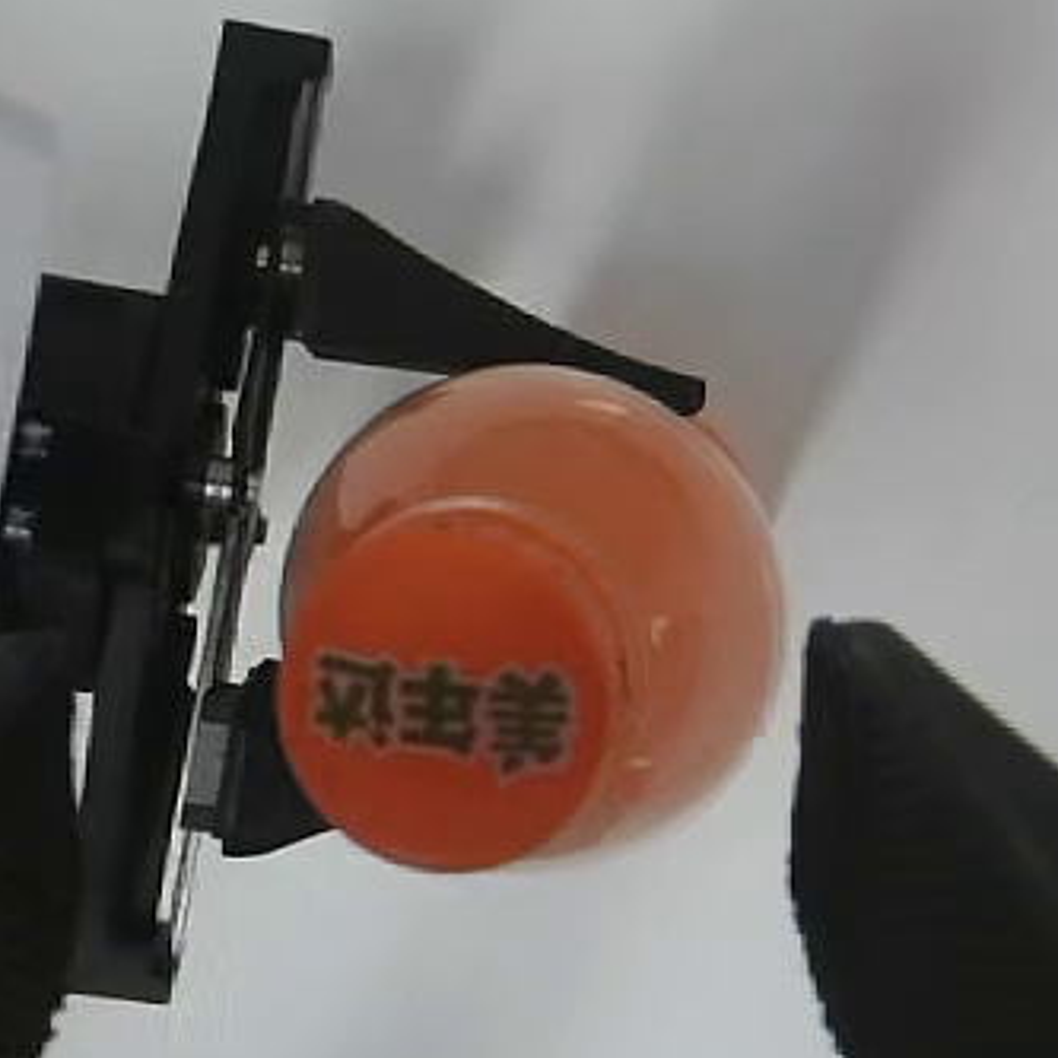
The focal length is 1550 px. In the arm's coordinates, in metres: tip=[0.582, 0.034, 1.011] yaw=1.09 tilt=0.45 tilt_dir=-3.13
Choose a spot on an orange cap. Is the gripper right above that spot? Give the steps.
Orange cap: pixel (452, 687)
Going straight down, the gripper lands at: (455, 733)
Error right in the picture ~ 0.000 m
Error up in the picture ~ 0.004 m
Picture right, in the arm's axes = (cos(yaw), sin(yaw)) = (cos(1.09), sin(1.09)) = (0.462, 0.887)
Picture up, in the arm's axes = (-sin(yaw), cos(yaw)) = (-0.887, 0.462)
Move = error right * picture right + error up * picture up = 0.000 * (0.462, 0.887) + 0.004 * (-0.887, 0.462) = (-0.004, 0.002) m
New position = tip + move = (0.582, 0.034) + (-0.004, 0.002) = (0.578, 0.036) m
Length of the move = sqrt((-0.004)**2 + 0.002**2) = 0.004 m
Lined up (within 0.02 m)? 0.004 < 0.02, so yes
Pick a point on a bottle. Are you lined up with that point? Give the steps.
Bottle: pixel (535, 611)
Going straight down, the gripper lands at: (455, 733)
Error right in the picture ~ 0.006 m
Error up in the picture ~ 0.010 m
Picture right, in the arm's axes = (cos(yaw), sin(yaw)) = (cos(1.09), sin(1.09)) = (0.462, 0.887)
Picture up, in the arm's axes = (-sin(yaw), cos(yaw)) = (-0.887, 0.462)
Move = error right * picture right + error up * picture up = 0.006 * (0.462, 0.887) + 0.010 * (-0.887, 0.462) = (-0.006, 0.010) m
New position = tip + move = (0.582, 0.034) + (-0.006, 0.010) = (0.576, 0.044) m
Length of the move = sqrt((-0.006)**2 + 0.010**2) = 0.012 m
Lined up (within 0.02 m)? 0.012 < 0.02, so yes
